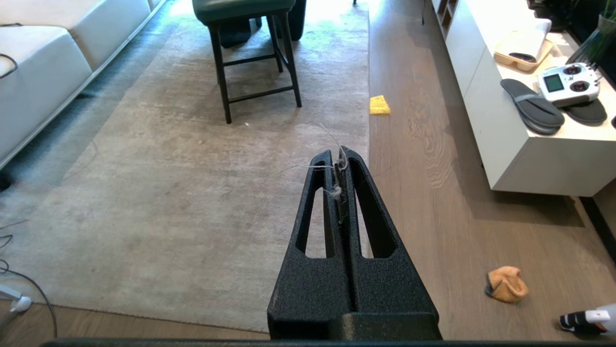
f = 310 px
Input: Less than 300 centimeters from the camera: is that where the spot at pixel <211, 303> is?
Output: yes
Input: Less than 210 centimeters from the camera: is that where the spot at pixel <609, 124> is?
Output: yes
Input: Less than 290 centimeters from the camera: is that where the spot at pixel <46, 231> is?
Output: yes
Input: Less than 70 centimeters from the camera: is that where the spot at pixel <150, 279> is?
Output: no
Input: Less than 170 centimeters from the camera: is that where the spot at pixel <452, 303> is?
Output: yes
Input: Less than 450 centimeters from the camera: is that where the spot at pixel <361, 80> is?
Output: yes
